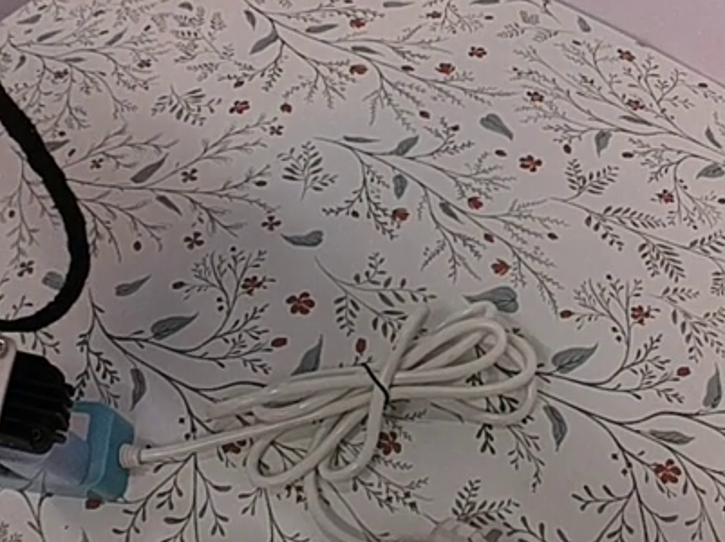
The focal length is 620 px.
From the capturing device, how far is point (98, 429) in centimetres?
30.8

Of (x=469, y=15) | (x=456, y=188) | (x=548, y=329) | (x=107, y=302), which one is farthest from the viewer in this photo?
(x=469, y=15)

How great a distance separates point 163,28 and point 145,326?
1.115ft

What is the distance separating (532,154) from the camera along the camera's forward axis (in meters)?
0.449

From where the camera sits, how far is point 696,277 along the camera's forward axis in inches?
15.07

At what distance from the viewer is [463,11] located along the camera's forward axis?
1.841ft

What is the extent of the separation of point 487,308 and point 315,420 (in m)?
0.117

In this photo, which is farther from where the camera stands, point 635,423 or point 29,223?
point 29,223

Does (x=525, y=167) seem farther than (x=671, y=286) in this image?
Yes

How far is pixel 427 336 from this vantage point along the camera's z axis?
0.338 metres

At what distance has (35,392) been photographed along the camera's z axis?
205mm

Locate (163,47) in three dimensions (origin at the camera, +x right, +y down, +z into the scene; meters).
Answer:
(-0.193, -0.213, 0.546)

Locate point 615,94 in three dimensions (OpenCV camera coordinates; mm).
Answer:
(215, -157, 490)

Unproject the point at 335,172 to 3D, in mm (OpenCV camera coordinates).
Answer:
(-20, -71, 443)

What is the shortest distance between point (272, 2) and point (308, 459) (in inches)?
18.12

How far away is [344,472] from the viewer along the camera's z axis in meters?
0.305

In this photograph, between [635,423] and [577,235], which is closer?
[635,423]

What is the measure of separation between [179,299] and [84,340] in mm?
70

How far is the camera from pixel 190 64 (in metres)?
0.527

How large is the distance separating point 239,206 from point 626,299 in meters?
0.270

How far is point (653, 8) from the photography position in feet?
1.665

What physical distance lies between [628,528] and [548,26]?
0.461 meters

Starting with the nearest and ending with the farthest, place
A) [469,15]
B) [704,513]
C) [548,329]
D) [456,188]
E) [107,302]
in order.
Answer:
[704,513]
[548,329]
[107,302]
[456,188]
[469,15]
